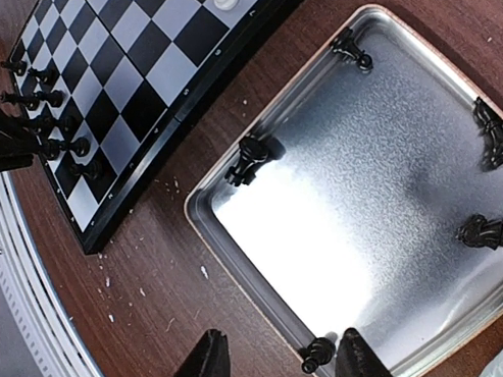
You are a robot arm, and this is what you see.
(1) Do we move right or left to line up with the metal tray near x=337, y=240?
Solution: Right
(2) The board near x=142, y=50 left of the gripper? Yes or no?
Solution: Yes
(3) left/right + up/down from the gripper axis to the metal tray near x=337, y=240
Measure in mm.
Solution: Right by 32 mm, down by 28 mm
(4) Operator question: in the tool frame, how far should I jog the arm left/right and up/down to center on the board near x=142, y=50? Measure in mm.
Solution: Left by 97 mm, up by 67 mm
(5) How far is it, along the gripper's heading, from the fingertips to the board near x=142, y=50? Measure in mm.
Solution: 175 mm
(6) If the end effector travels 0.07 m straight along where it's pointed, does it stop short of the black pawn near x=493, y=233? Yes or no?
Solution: No
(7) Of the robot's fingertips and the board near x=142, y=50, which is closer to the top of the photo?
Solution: The board near x=142, y=50
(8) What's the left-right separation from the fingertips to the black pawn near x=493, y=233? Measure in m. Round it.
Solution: Right by 0.10 m
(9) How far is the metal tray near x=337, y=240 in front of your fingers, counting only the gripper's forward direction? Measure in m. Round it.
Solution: 0.09 m
